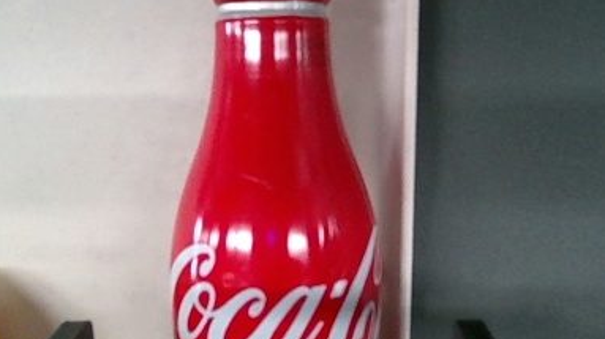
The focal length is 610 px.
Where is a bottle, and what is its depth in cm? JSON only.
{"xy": [275, 257], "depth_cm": 13.2}
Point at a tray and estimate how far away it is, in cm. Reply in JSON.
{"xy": [2, 24], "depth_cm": 18.2}
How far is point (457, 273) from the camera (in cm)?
18.0
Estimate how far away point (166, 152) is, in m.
0.182
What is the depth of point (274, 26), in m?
0.138
